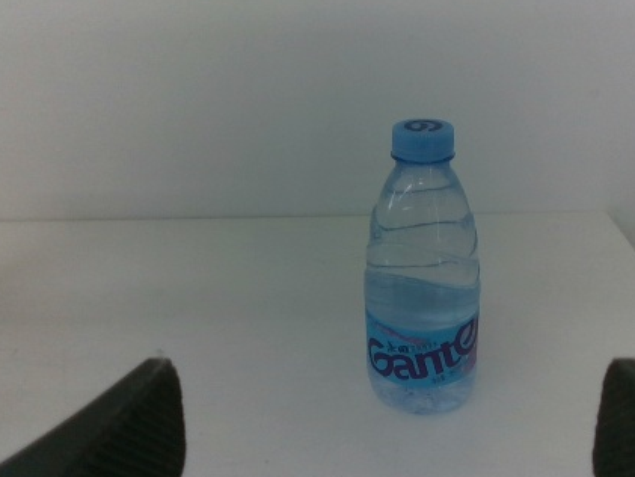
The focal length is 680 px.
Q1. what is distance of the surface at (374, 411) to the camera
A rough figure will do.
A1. around 16 in

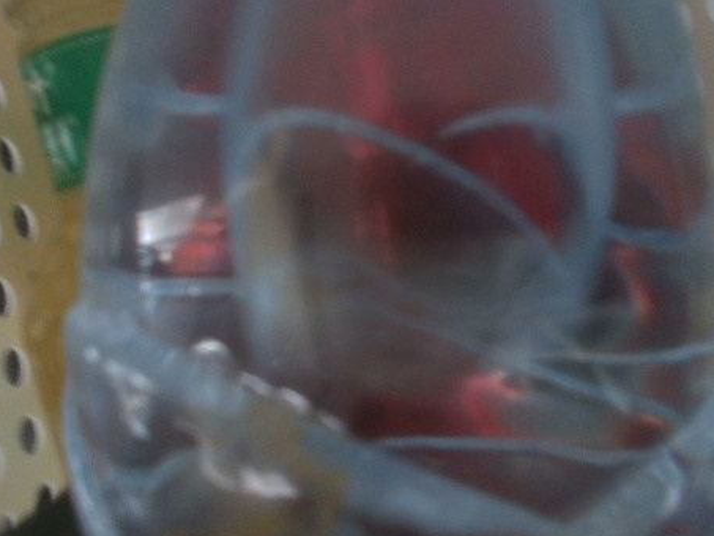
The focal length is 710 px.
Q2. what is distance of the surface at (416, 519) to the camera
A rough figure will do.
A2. around 4 in

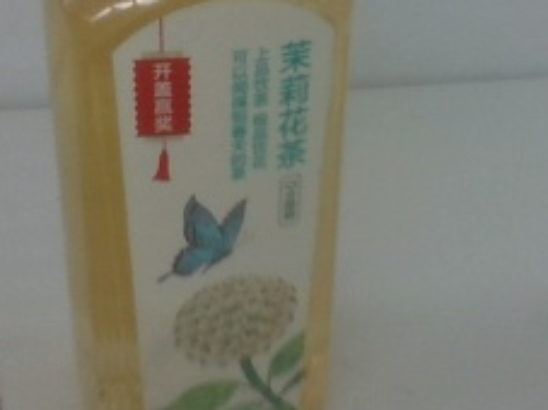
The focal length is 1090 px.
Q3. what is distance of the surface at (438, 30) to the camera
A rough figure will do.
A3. around 17 in

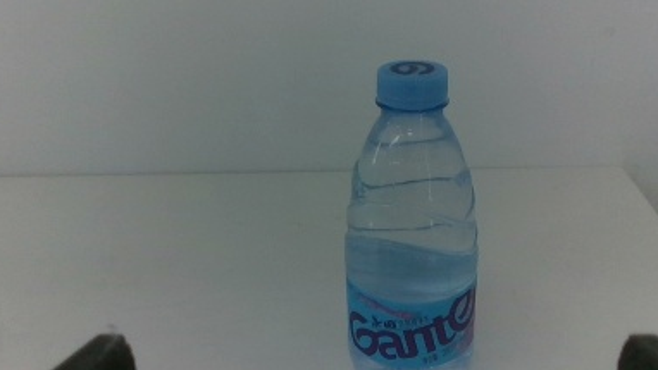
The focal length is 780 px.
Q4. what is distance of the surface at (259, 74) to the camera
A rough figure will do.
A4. around 25 in

